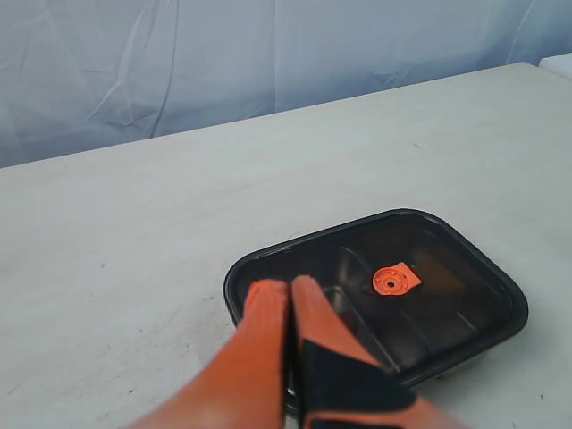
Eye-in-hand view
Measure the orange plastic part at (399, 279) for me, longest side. 3.5 centimetres.
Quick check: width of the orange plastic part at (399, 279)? 2.4 centimetres.
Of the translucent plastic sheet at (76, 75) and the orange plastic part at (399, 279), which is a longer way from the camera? The translucent plastic sheet.
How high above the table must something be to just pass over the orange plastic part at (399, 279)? 6.9 centimetres.
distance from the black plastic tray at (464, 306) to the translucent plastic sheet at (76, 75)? 54.5 centimetres.
